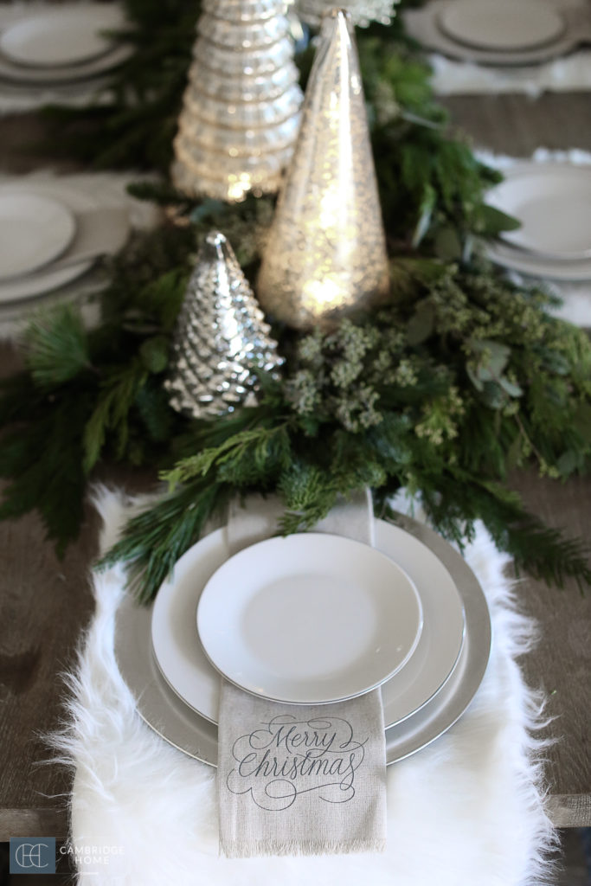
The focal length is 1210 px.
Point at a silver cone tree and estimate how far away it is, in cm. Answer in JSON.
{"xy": [329, 201], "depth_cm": 127.9}
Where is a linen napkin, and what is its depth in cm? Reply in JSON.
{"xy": [302, 751], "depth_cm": 100.4}
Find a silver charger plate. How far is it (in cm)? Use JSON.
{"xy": [397, 737], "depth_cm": 102.8}
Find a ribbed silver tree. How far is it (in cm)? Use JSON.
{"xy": [219, 337], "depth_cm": 123.7}
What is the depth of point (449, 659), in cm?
105.2
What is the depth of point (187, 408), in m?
1.285
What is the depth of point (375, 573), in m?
1.121
